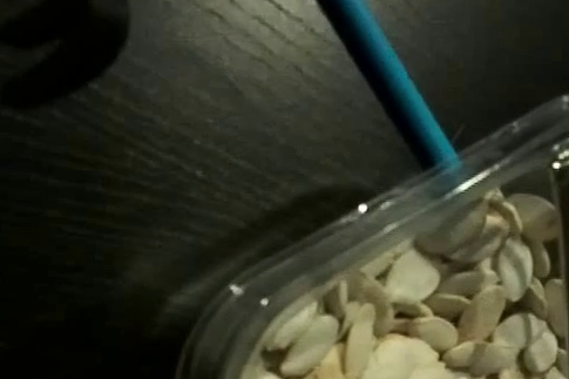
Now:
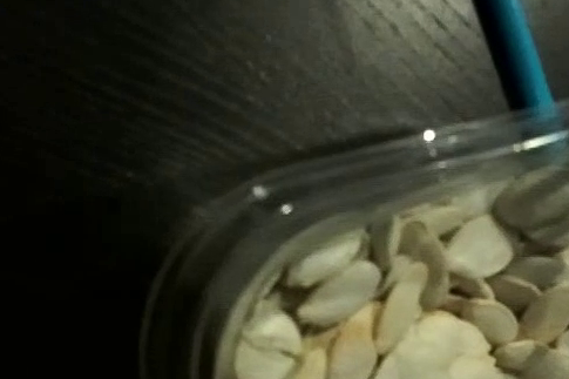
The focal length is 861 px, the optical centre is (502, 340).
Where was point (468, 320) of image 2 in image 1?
[415, 337]
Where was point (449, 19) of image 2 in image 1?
[342, 86]
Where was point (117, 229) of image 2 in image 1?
[109, 330]
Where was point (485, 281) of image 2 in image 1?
[422, 302]
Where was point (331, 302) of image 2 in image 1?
[304, 354]
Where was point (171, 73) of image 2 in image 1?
[124, 191]
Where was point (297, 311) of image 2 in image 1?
[280, 368]
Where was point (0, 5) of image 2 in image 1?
out of view
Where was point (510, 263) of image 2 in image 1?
[440, 283]
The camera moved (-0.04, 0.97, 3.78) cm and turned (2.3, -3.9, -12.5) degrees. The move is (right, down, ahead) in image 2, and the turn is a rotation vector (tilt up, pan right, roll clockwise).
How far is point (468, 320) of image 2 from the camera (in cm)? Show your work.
Match in image 1: (415, 337)
Lens distortion: small
Without the rotation = (415, 337) rotated by (-2.3, 3.9, 12.5) degrees = (472, 359)
Disparity in y = 359 - 320 = 39 px
Pixels from centre = 359 - 340 = 19 px
Depth = (focal length · move down - pixels from centre · move ahead) / disparity = (861 · 0.97 - 19 · 3.78) / 39 = (835.17 - 71.82) / 39 = 763.35 / 39 = 19.6 cm
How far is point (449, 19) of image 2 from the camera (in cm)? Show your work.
Match in image 1: (342, 86)
Lens distortion: small
Without the rotation = (342, 86) rotated by (-2.3, 3.9, 12.5) degrees = (457, 103)
Disparity in y = 103 - 19 = 84 px
Pixels from centre = 103 - 340 = -237 px
Depth = (focal length · move down - pixels from centre · move ahead) / disparity = (861 · 0.97 - (-237) · 3.78) / 84 = (835.17 - (-895.86)) / 84 = 1731.03 / 84 = 20.6 cm
